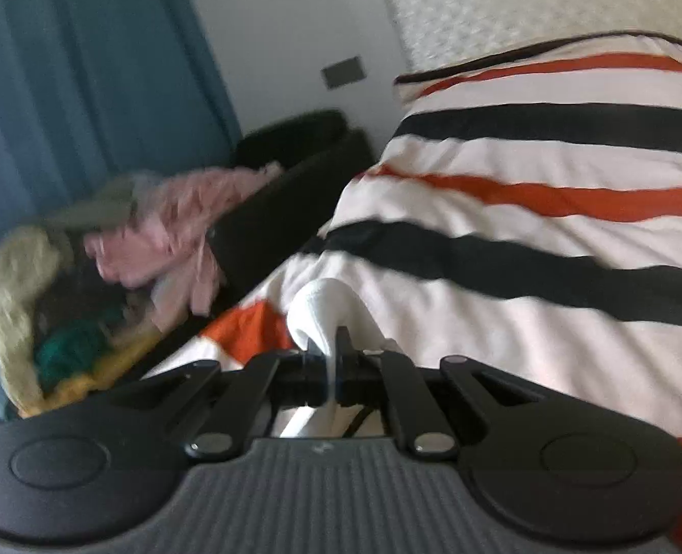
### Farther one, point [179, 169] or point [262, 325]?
point [179, 169]

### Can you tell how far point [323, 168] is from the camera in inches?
about 42.0 in

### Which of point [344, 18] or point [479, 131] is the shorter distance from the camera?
point [479, 131]

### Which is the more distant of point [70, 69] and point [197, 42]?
point [197, 42]

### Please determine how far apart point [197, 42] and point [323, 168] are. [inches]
about 41.7 in

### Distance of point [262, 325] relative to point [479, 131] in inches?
about 20.6 in

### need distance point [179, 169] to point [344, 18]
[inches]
about 36.7 in

